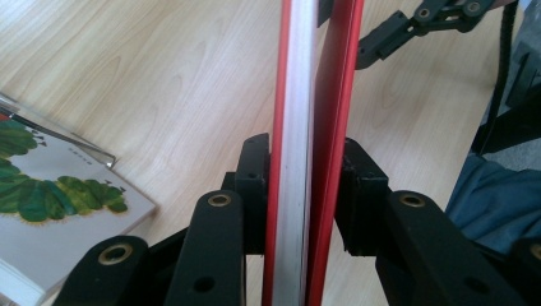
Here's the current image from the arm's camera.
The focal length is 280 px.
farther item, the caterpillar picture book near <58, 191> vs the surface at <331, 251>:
surface at <331, 251>
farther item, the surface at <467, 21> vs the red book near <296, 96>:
surface at <467, 21>
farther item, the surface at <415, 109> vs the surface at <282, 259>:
surface at <415, 109>
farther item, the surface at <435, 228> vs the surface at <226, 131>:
surface at <226, 131>
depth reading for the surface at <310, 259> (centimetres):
7.6
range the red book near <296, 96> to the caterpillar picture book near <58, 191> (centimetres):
21.6
